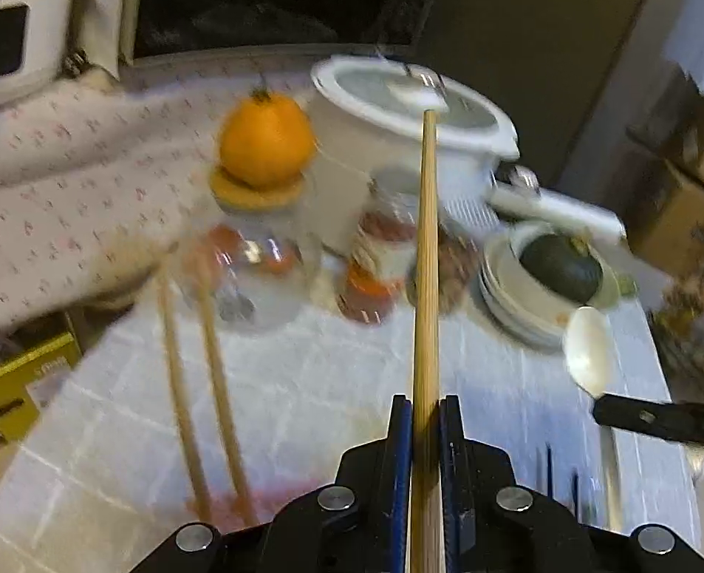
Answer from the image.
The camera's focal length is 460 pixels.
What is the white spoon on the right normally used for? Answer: scooping or eating food
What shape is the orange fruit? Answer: It is round, like a slightly squashed ball.
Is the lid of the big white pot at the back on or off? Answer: on
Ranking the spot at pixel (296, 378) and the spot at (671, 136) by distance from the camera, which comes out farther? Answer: spot at (671, 136)
